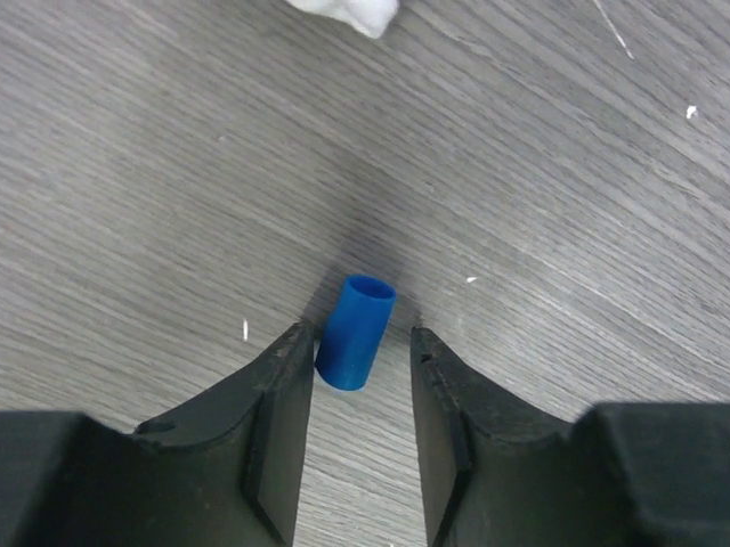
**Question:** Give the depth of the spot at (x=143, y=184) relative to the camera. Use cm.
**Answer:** Approximately 13.1 cm.

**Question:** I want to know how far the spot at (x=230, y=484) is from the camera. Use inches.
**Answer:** 2.4 in, roughly.

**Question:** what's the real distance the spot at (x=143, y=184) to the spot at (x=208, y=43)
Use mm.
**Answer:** About 40 mm.

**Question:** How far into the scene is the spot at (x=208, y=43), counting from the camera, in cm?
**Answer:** It's about 11.8 cm away.

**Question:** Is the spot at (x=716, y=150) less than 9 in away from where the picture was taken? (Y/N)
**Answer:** Y

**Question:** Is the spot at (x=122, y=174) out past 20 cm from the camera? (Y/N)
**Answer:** N

